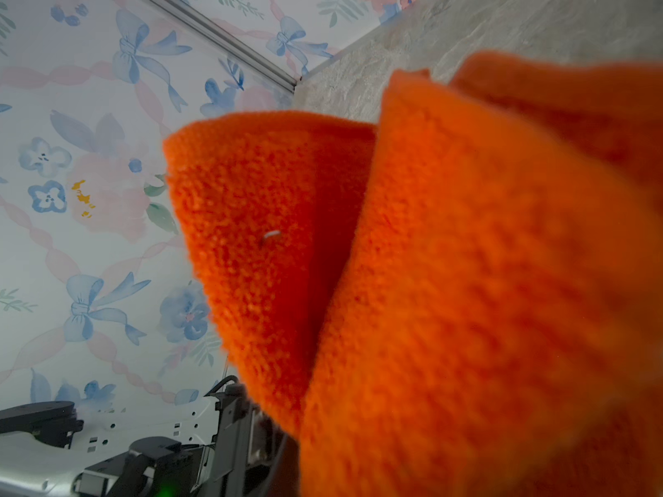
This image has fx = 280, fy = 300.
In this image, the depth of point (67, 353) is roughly 0.618 m.
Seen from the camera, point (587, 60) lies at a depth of 0.301 m.
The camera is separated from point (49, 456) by 0.266 m.
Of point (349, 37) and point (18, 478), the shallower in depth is point (18, 478).
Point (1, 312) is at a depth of 0.549 m.
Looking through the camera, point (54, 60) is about 0.568 m away.
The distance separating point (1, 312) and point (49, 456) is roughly 0.485 m.
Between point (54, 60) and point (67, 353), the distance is 0.583 m.
